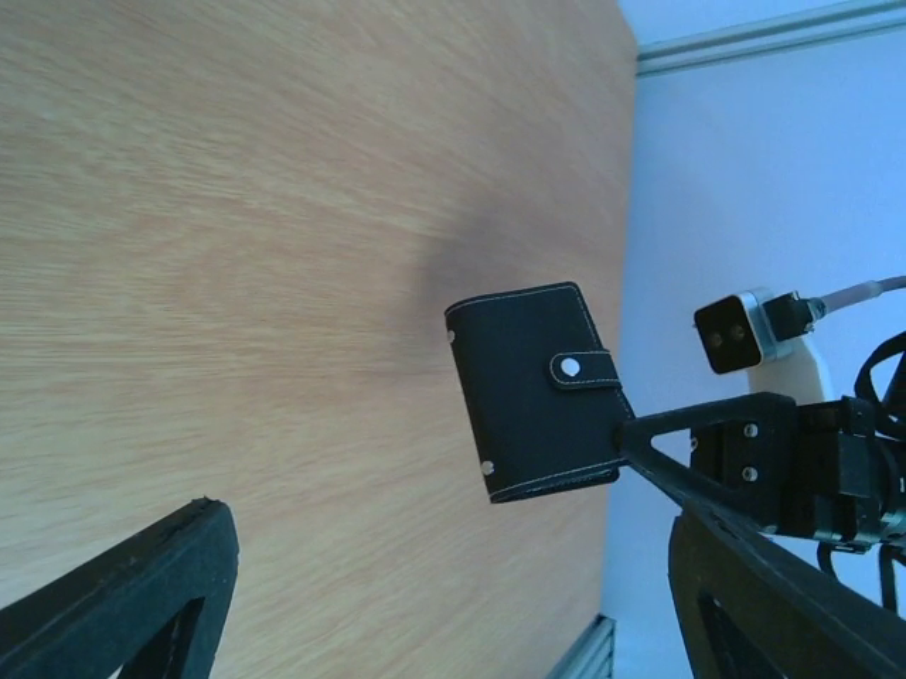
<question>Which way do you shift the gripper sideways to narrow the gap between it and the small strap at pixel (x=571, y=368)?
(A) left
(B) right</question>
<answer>B</answer>
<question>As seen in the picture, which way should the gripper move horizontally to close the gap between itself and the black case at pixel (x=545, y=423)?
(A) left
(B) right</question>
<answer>B</answer>
